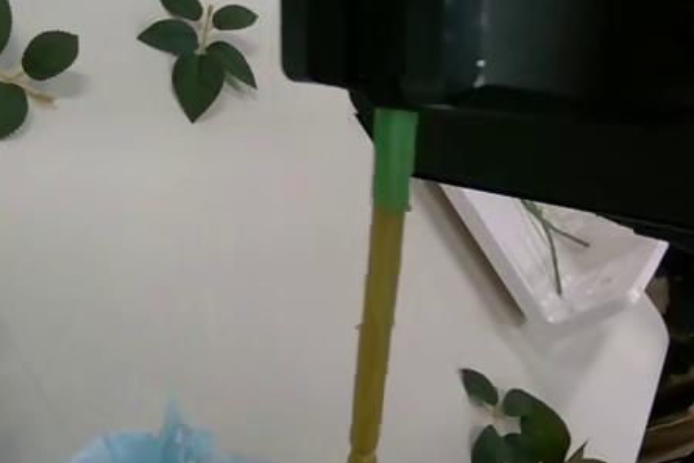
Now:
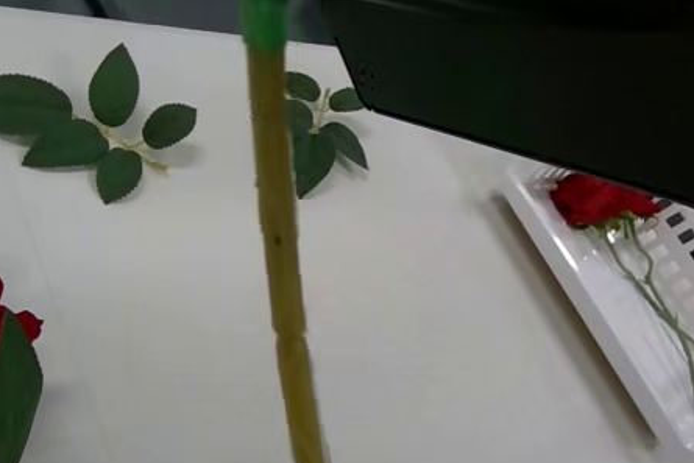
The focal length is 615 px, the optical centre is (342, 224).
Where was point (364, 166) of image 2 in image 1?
[253, 85]
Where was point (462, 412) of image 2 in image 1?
[359, 310]
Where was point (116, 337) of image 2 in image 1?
[26, 275]
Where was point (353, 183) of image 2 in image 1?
[243, 103]
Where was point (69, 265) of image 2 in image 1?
out of view
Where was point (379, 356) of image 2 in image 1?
[282, 268]
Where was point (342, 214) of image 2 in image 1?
[235, 135]
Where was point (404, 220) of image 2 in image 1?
[295, 137]
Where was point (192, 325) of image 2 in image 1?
[101, 256]
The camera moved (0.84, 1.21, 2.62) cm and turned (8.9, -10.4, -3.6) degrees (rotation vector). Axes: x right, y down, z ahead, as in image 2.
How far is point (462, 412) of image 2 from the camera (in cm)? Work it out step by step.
Same point in image 1: (359, 310)
Lens distortion: small
Corrected for the turn = (359, 310) rotated by (-8.9, 10.4, 3.6) degrees = (466, 418)
Parallax in y = 418 − 412 = 6 px, too small to triangulate
Depth by eye ≈ 47.2 cm
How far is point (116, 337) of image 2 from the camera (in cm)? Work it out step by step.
Same point in image 1: (26, 275)
Lens distortion: small
Corrected for the turn = (26, 275) rotated by (-8.9, 10.4, 3.6) degrees = (146, 350)
Parallax in x = 146 − 116 = 30 px
Pixels from centre = 146 − 342 = -196 px
Depth = (focal length × move right − pixels from centre × move ahead) / parallax = (615 × 0.84 − (-196) × 2.62) / 30 = (516.6 − (-513.52)) / 30 = 1030.12 / 30 = 34.3 cm
